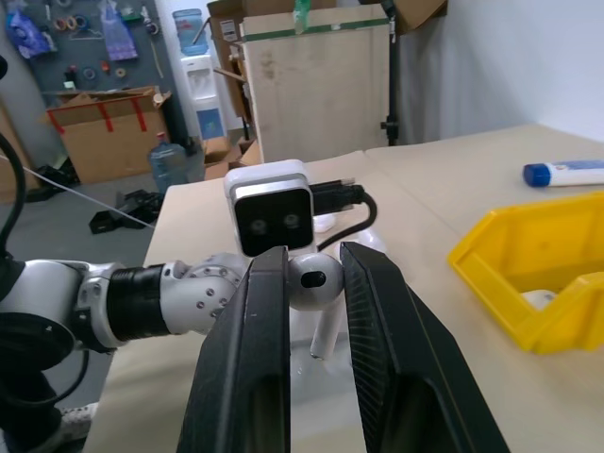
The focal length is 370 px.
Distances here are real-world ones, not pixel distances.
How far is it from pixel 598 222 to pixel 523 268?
0.078 m

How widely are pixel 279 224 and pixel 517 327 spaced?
0.209 m

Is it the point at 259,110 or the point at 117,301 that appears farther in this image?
the point at 259,110

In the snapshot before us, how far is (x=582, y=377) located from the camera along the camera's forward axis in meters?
0.255

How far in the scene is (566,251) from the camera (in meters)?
0.338

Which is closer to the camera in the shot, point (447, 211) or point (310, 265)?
point (310, 265)

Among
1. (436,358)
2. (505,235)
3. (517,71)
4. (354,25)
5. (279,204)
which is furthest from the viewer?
(354,25)

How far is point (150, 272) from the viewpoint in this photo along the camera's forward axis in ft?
0.835

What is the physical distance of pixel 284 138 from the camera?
1182 millimetres

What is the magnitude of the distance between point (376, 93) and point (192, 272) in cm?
108.6

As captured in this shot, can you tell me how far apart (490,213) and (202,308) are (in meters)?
0.250

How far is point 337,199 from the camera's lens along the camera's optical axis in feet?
0.653

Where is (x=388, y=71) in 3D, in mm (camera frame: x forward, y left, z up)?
(1157, -292, 491)

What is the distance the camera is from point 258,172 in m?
0.182

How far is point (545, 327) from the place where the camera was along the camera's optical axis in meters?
0.251

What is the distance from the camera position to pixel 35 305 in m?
0.228

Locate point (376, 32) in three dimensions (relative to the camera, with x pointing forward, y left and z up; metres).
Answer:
(1.095, -0.240, 0.582)

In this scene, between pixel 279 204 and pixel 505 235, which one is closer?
pixel 279 204

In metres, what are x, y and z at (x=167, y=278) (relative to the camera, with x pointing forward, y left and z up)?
(0.249, 0.086, -0.035)

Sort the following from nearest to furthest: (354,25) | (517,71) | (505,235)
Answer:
(505,235) < (517,71) < (354,25)

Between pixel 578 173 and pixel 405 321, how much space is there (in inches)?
22.77

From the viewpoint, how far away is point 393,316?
6.6cm

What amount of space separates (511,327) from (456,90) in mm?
1013
